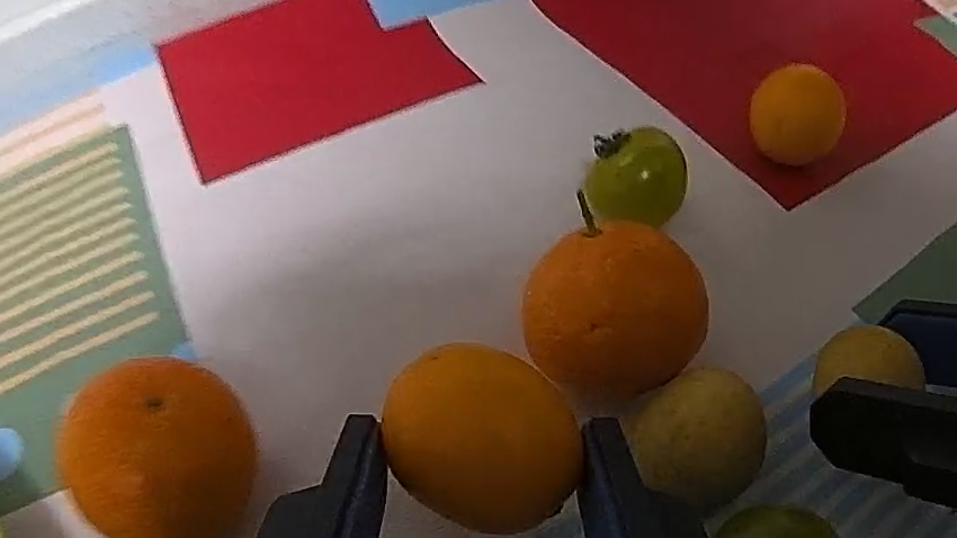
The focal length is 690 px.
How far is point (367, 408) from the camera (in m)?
0.156
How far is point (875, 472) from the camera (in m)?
0.112
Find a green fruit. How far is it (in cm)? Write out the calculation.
Position in the image: (635, 179)
Edges: (589, 166), (687, 181)
Size in pixels = √((687 − 589)² + (181 − 166)²) = 99 px
Real size ≈ 2.8 cm
Distance from the camera = focal length × real size / size in pixels = 690 × 2.8 / 99 = 19.5 cm
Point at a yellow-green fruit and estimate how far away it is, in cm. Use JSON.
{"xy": [698, 438], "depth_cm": 12.5}
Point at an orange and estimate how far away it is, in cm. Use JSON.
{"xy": [153, 442], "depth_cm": 11.5}
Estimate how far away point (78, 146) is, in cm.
21.7
